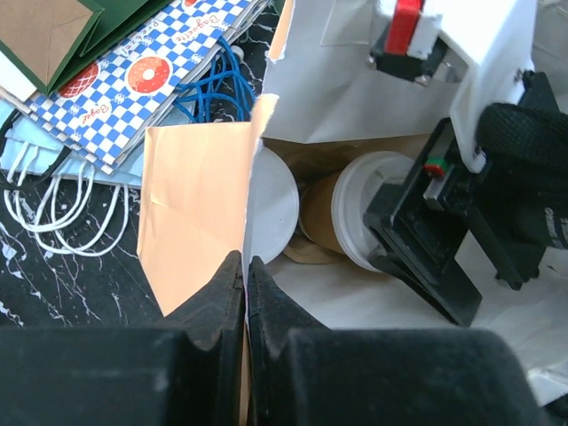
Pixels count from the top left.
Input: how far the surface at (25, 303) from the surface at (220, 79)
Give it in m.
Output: I'd say 0.33 m.
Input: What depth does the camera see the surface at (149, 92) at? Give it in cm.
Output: It's about 38 cm away.
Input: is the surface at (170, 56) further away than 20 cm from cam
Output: yes
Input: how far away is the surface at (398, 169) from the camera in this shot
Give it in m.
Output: Somewhere near 0.27 m.
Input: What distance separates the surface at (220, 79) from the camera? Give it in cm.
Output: Roughly 42 cm.
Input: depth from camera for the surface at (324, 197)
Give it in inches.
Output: I'd say 12 in.
